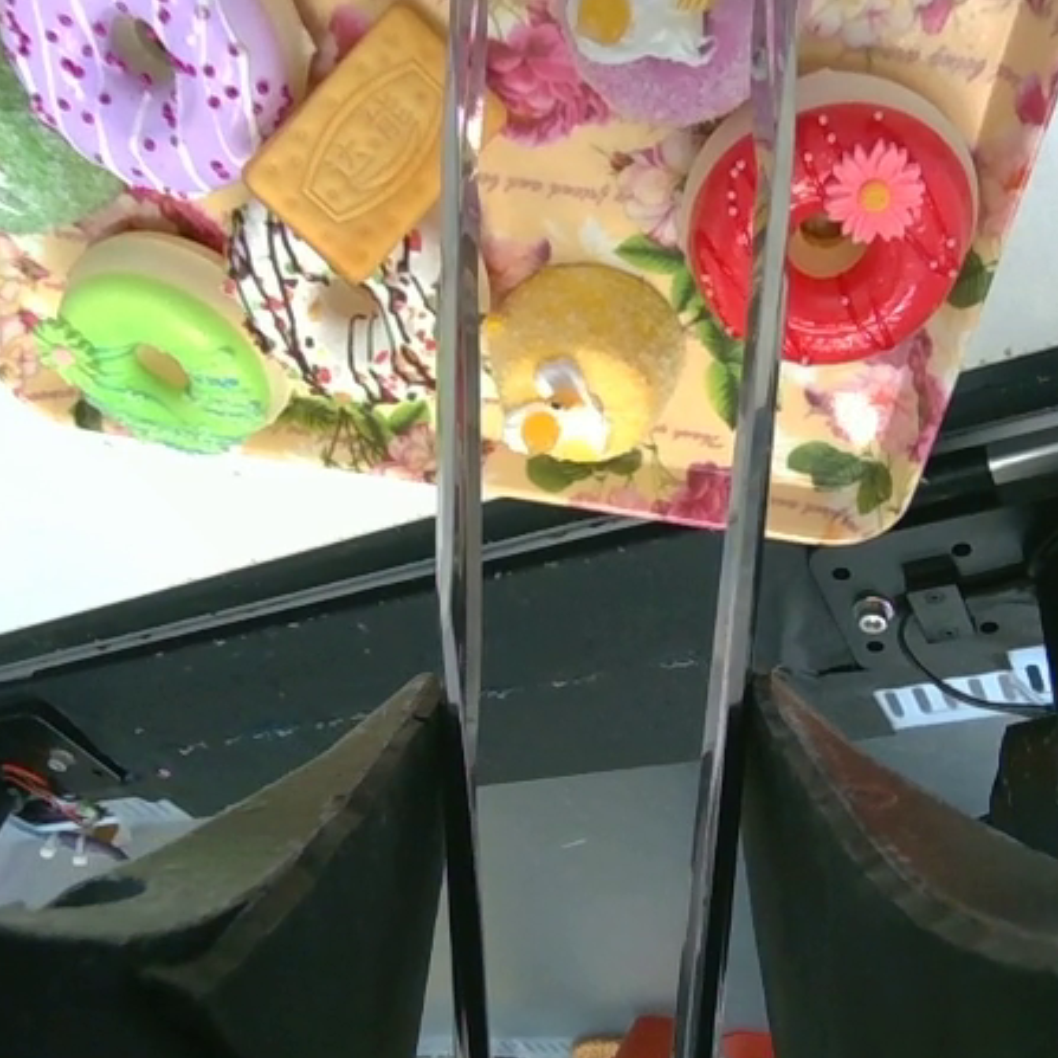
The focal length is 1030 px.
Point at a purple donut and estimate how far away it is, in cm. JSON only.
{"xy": [152, 67], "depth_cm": 23.5}
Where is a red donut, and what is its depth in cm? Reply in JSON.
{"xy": [869, 285], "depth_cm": 23.8}
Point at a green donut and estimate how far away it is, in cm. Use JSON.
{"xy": [124, 315], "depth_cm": 28.4}
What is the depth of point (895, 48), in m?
0.23
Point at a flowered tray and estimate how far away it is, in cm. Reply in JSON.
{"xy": [583, 169], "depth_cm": 26.0}
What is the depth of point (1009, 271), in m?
0.26
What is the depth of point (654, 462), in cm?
32.9
